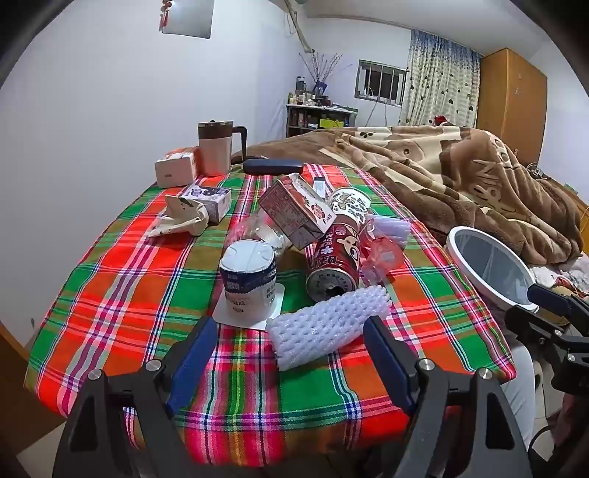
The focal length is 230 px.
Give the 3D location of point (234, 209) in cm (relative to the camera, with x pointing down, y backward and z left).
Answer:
(-8.2, -36.7, 9.7)

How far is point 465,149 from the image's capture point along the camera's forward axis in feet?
2.361

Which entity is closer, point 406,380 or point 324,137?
point 406,380

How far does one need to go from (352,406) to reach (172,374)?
11.7cm

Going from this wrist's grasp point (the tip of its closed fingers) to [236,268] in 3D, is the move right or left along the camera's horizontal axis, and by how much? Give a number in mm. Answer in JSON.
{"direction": "left", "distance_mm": 42}

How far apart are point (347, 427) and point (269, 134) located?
2.258 metres

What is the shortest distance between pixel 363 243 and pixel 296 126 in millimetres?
2408

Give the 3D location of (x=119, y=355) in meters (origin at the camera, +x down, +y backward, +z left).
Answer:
(0.089, -0.147, 0.157)

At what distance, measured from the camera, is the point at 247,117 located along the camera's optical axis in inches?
60.73

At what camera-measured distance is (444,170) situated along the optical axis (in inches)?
31.90

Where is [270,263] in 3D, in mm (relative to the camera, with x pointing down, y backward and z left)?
(5, -177, 17)

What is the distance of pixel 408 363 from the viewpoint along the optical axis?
7.3 centimetres

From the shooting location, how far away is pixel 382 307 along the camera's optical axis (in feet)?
0.602

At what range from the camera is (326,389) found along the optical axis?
0.151 metres

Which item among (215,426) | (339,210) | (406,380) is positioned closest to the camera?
(406,380)

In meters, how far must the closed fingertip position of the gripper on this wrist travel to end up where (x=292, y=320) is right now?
0.034

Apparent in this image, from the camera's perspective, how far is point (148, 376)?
0.062 metres

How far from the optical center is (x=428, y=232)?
35.2cm

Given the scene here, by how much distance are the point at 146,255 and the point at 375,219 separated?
1.065 feet

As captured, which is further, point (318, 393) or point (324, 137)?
point (324, 137)

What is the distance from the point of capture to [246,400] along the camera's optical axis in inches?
5.53

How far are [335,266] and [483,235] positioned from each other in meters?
0.438

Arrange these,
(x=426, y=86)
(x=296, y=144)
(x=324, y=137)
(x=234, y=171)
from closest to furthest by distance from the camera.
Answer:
(x=234, y=171)
(x=296, y=144)
(x=324, y=137)
(x=426, y=86)

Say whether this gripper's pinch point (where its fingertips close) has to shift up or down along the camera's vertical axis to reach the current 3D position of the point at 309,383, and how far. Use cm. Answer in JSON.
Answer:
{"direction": "down", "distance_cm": 6.2}

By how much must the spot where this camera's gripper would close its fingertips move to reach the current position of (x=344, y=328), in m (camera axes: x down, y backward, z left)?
(0.021, -0.039, -0.041)

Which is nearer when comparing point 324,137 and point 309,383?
point 309,383

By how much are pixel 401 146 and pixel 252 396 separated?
1.276m
